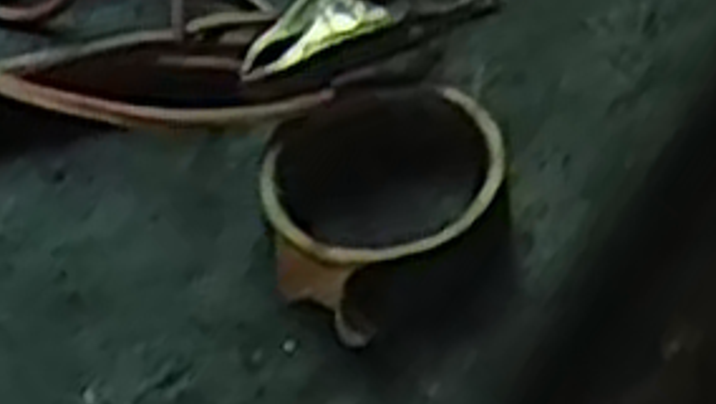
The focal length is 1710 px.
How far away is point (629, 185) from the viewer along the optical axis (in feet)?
1.046

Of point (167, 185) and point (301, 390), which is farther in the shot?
point (167, 185)

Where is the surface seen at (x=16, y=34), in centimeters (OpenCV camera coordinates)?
(-7.0, -3.4, 34.8)

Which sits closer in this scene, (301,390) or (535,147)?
(301,390)

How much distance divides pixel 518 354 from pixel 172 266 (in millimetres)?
64

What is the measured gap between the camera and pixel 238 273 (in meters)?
0.308

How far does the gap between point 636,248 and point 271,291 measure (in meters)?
0.070

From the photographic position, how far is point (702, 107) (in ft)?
1.112

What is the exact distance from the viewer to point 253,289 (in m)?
0.305

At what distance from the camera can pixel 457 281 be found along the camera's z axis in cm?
30.2

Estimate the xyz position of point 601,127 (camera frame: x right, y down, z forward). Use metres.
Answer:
(0.045, -0.014, 0.324)

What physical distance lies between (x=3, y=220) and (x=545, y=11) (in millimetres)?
114

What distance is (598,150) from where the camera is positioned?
0.320 metres

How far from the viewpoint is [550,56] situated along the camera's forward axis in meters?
0.335

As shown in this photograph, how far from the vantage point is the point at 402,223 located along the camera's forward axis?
314mm

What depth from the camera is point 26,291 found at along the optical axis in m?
0.313

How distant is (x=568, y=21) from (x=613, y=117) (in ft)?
0.083

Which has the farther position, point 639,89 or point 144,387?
point 639,89

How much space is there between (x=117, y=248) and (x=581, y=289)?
8.5 centimetres

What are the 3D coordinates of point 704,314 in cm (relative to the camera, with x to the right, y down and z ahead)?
(6.8, 2.2, 34.6)
